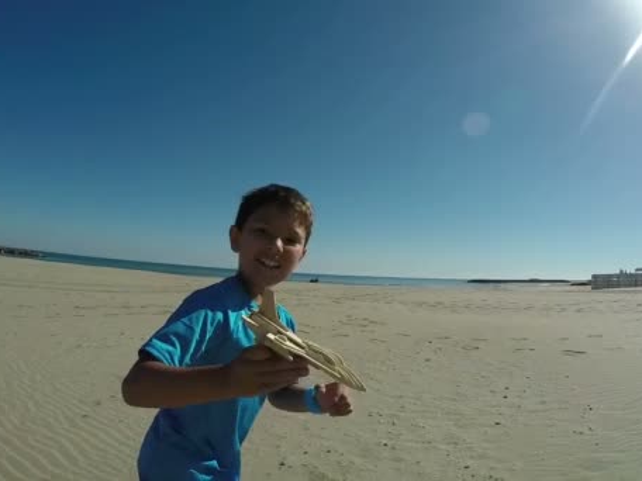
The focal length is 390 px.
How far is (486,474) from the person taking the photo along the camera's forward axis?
380 cm

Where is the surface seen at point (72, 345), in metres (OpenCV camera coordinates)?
(-5.47, 2.33, 8.98)

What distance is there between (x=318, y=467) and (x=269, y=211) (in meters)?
3.38

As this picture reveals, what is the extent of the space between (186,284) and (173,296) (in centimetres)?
863

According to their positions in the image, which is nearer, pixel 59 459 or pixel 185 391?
pixel 185 391

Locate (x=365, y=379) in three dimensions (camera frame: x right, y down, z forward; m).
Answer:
(0.80, 2.48, 6.93)

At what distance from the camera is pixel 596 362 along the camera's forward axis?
7537 mm

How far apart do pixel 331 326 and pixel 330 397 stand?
10666 mm

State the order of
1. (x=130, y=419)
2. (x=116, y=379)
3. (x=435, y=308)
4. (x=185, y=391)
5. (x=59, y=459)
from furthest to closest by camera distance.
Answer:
(x=435, y=308)
(x=116, y=379)
(x=130, y=419)
(x=59, y=459)
(x=185, y=391)

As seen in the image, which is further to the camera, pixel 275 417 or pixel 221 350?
pixel 275 417

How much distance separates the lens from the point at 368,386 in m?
6.68

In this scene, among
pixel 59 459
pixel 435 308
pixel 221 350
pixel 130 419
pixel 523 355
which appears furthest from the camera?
pixel 435 308

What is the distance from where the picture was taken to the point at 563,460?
394 centimetres

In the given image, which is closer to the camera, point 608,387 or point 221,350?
point 221,350

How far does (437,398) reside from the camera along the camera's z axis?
5.89 meters

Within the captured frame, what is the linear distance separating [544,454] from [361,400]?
256 centimetres

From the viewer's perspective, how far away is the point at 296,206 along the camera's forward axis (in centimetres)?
186

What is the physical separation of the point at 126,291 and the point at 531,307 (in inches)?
808

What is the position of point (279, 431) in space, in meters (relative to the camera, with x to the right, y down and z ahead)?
(-0.51, 2.39, 4.93)

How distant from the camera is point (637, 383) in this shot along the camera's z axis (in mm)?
6151

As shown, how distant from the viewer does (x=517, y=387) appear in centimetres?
627

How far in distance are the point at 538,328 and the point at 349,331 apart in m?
5.95

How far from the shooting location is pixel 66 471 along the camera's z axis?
13.7 feet
